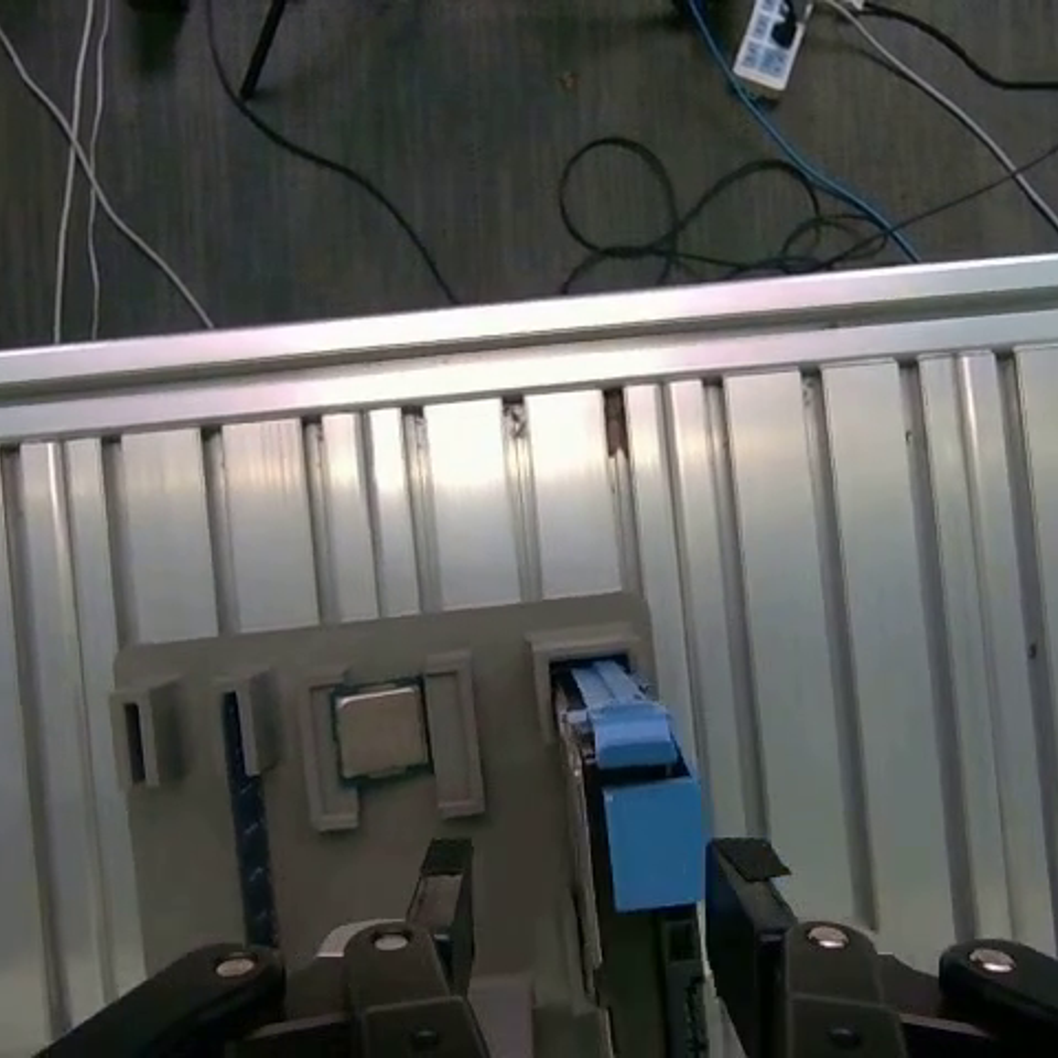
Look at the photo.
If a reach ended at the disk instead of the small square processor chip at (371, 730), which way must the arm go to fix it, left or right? Left
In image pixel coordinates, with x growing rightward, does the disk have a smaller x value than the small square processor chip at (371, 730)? No
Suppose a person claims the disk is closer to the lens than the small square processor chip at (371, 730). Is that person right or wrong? Right
